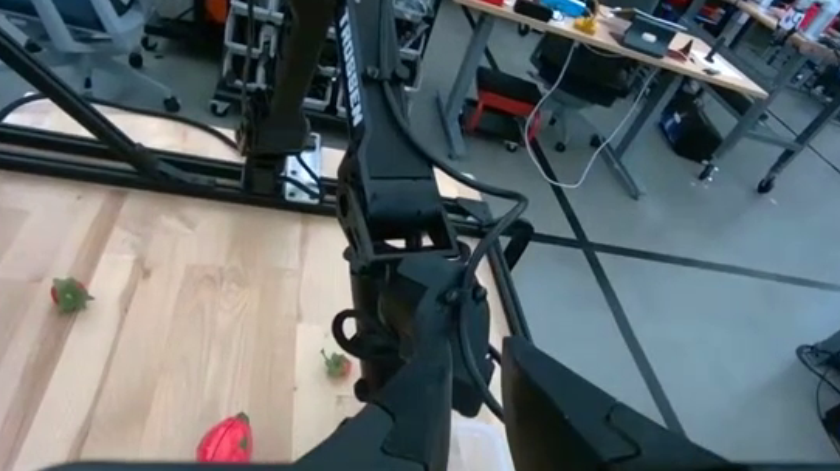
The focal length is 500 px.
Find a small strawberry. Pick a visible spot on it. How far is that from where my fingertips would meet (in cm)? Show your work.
Where the fingertips would meet: pixel (474, 358), depth ≈ 10.9 cm
Small strawberry: pixel (70, 295), depth ≈ 52.6 cm
Ahead = object depth − fingertip depth = 52.6 − 10.9 = 41.7 cm
Right of the fingertips ≈ -38.6 cm
Down from the fingertips ≈ 0.5 cm
Distance = √(ahead² + right² + down²) = √(41.7² + (-38.6)² + 0.5²) = 56.8 cm
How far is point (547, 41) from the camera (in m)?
3.010
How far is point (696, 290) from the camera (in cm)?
260.9
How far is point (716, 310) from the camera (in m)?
2.545
